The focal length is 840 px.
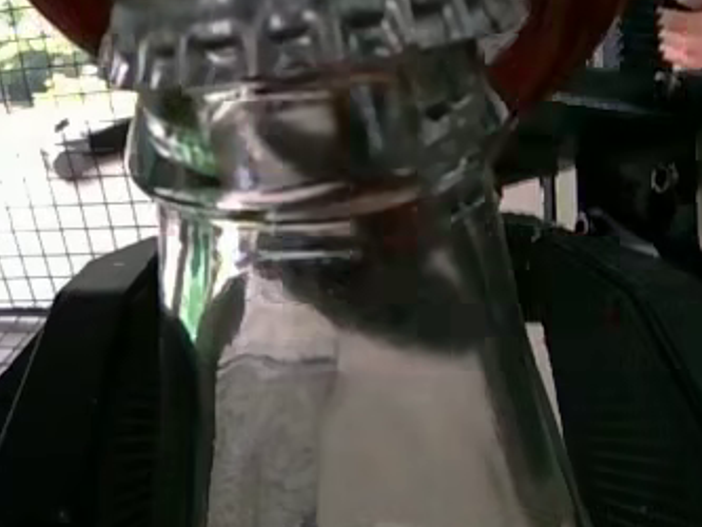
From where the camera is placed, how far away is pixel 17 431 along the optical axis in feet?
0.211

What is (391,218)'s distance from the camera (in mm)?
74

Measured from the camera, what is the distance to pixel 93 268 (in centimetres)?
8.7

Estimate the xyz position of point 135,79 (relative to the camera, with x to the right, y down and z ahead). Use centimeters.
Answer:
(-1.8, -1.6, 7.0)

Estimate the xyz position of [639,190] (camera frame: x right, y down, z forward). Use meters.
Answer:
(0.051, -0.013, 0.153)

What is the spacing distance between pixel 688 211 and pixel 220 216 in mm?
102

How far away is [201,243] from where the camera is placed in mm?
74

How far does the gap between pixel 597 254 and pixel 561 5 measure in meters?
0.025

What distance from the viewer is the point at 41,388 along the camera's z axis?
6.8 cm

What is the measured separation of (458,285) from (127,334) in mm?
30

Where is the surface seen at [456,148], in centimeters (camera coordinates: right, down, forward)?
(0.9, -1.0, 7.6)

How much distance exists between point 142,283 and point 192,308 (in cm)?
1.0

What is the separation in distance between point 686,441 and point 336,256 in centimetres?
3.2

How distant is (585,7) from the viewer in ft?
0.255

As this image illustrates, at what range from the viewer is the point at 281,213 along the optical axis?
72mm

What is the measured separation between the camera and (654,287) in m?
0.079

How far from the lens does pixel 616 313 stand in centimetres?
7.7
